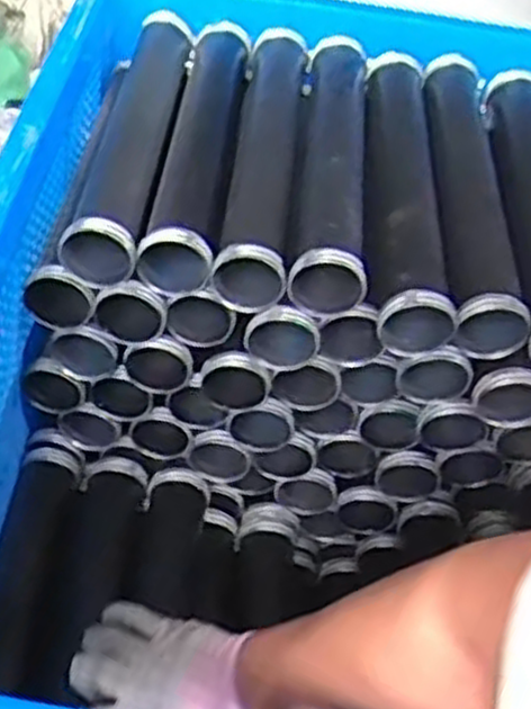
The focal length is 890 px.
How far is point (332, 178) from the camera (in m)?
0.742
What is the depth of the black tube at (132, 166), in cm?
78.9
